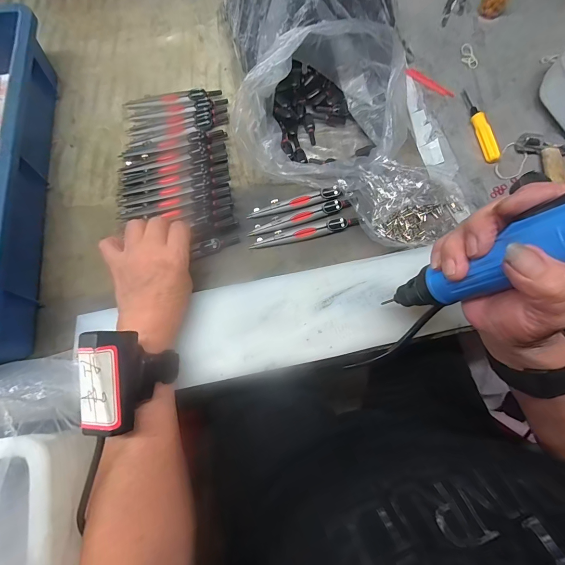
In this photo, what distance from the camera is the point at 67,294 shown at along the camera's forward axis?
0.34m

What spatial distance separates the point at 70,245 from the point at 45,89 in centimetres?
21.1

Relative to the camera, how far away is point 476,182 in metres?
0.39

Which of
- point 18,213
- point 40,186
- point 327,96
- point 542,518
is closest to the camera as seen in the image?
point 542,518

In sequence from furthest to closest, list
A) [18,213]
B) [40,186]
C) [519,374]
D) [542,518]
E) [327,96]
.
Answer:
[327,96], [40,186], [18,213], [519,374], [542,518]

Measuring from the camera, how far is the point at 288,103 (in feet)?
1.32

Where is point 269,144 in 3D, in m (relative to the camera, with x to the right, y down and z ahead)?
(-0.015, -0.165, 0.378)

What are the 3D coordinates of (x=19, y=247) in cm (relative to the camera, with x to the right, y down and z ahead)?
(-26.2, -3.5, 31.4)

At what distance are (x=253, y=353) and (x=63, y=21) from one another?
577 millimetres

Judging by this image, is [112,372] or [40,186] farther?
[40,186]

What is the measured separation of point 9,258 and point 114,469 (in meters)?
0.22

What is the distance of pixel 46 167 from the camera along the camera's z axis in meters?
0.38

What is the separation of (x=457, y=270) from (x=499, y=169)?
28.5cm

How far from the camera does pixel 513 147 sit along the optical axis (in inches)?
16.03

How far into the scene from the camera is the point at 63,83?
1.453 feet

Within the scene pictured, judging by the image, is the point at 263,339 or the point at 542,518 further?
the point at 263,339

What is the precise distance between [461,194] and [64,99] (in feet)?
1.77

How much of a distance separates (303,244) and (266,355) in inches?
5.12

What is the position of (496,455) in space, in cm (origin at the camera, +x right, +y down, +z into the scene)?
(16.2, 13.1, 23.8)

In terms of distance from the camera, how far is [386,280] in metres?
0.34

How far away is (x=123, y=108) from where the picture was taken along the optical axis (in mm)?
427

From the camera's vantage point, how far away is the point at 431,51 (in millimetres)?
469

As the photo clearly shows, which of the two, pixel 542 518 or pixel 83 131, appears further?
pixel 83 131
